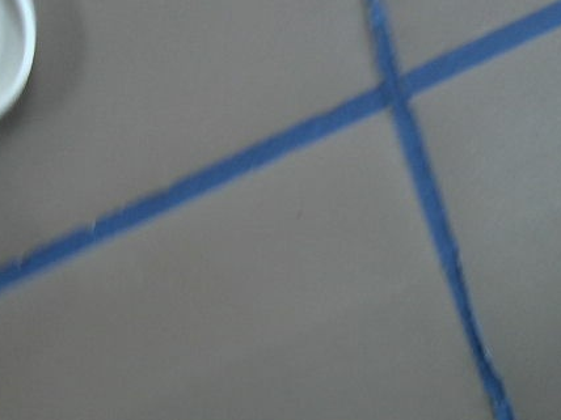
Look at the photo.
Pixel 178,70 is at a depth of 0.235 metres.
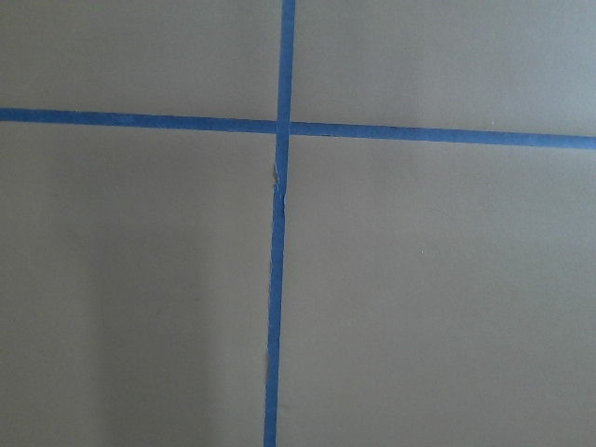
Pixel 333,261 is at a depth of 0.345 metres.
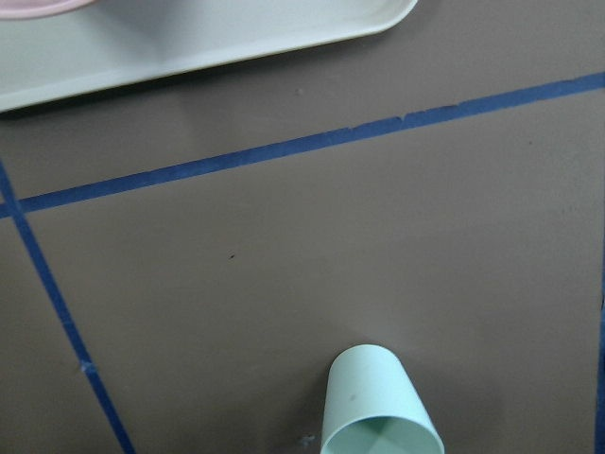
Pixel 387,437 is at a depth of 0.322 metres.
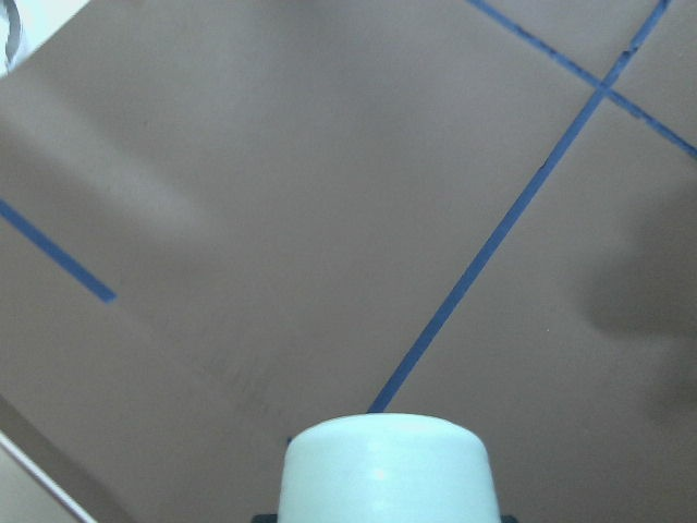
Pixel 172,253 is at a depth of 0.393 metres.
